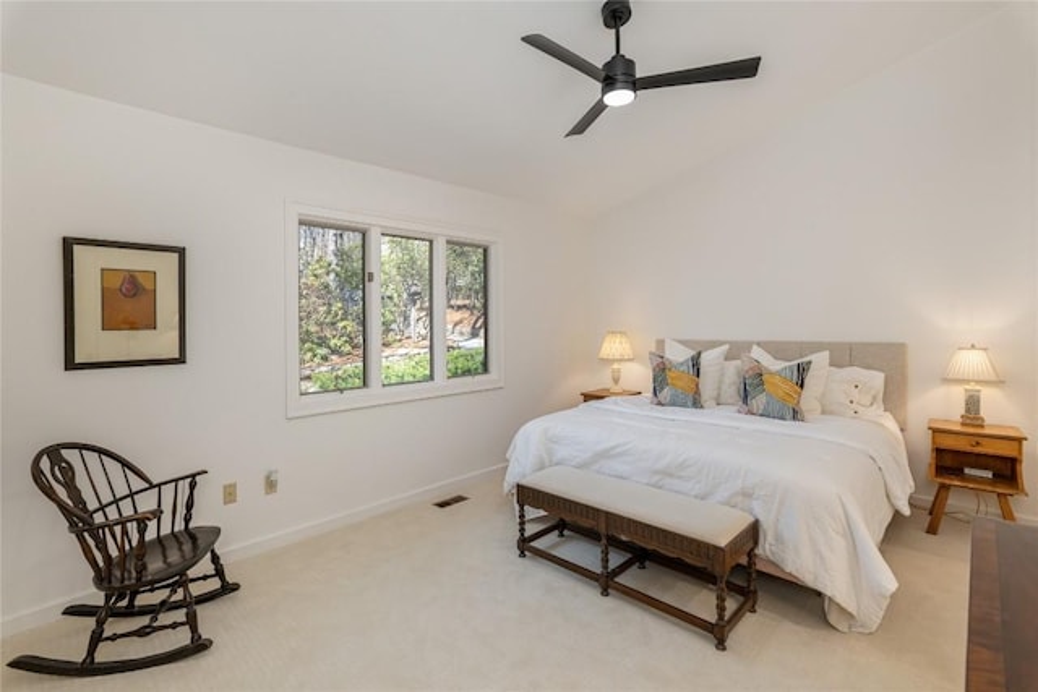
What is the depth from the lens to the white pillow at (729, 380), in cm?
405.5
